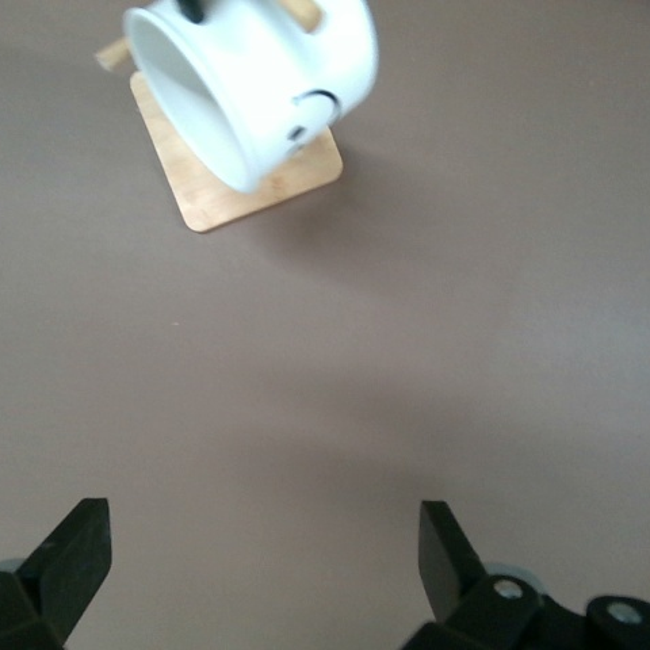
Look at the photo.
Q1. What's the spacing between the jaw tips and the cup at 247,84 (inches)? A rough figure will do.
A1. Close to 7 inches.

